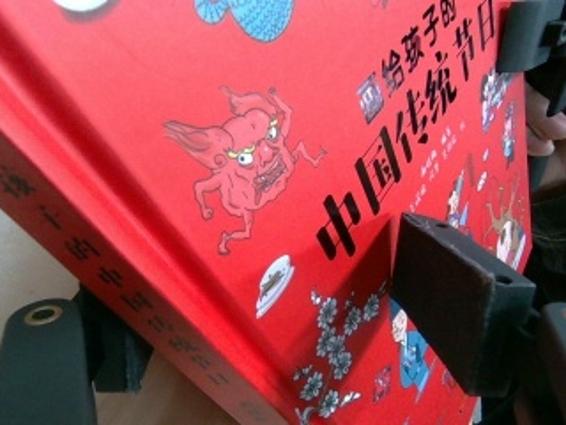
Depth to the red book near x=230, y=133, please. Answer in centimeters. Roughly is fine. Don't use digits.
six centimetres
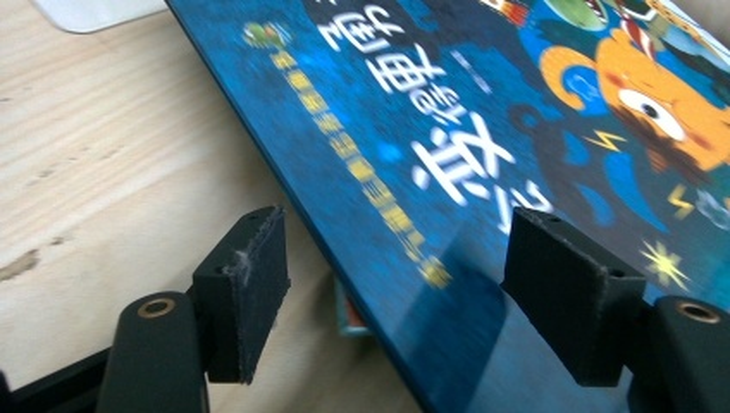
Depth to the wooden table near x=104, y=162, please. Answer in centimeters. Roughly is fine. Don't use digits.
thirteen centimetres
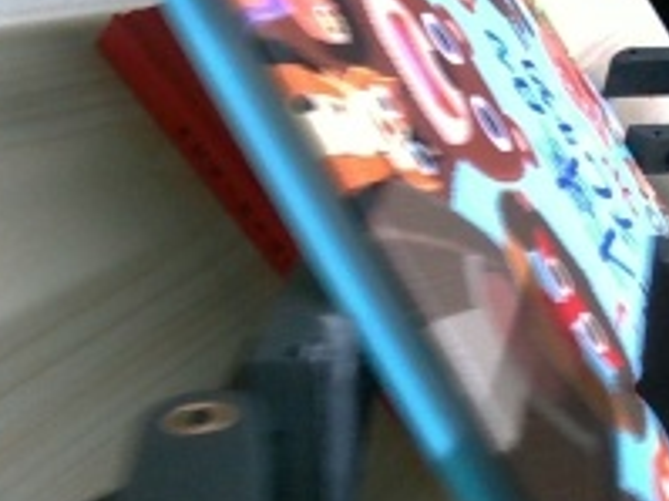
Depth to the spot at x=273, y=388, please. Answer in centimeters. Roughly is fine. Don't use digits.
seven centimetres
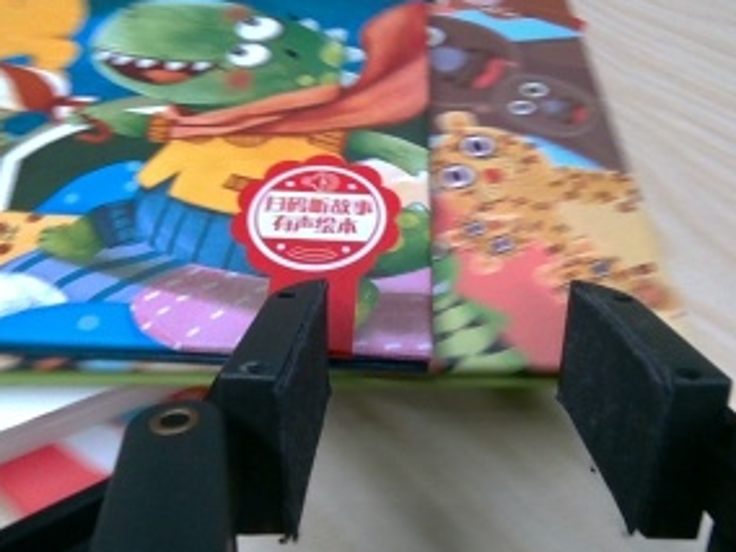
Depth to the blue book near x=167, y=164, please. Answer in centimeters. Roughly is fine. Don't use digits.
thirteen centimetres
